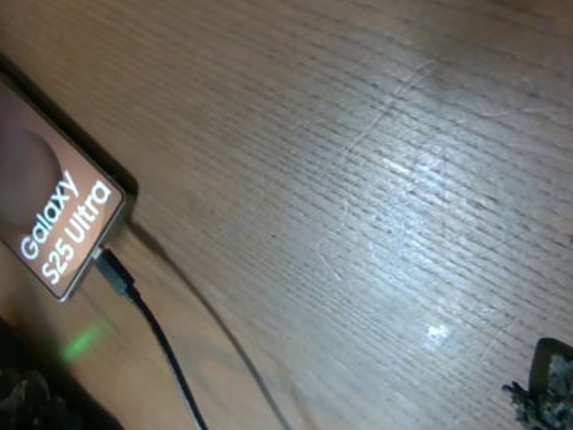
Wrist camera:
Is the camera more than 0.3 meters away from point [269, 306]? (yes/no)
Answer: No
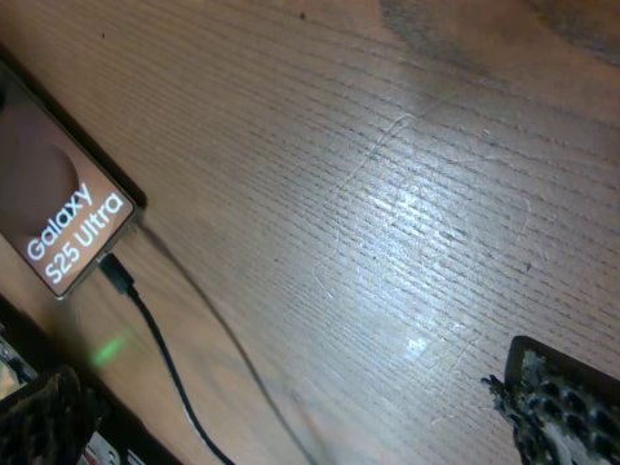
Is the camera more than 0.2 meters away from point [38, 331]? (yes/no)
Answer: Yes
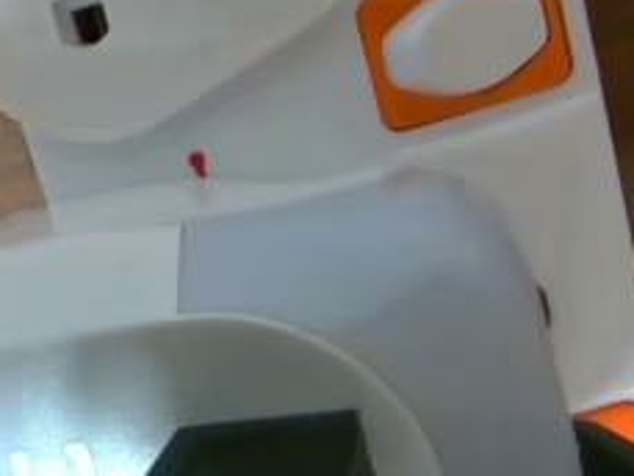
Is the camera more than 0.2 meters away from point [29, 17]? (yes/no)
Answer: No
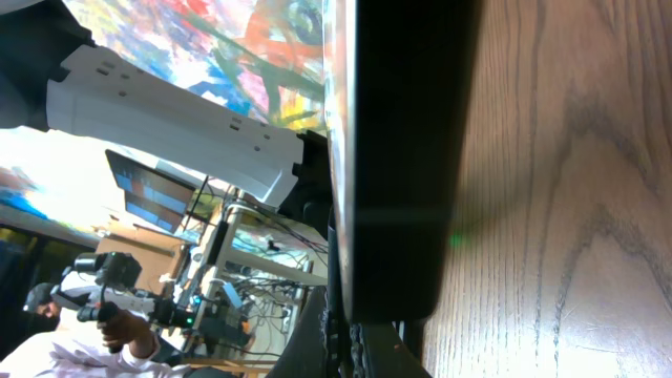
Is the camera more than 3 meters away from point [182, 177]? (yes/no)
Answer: No
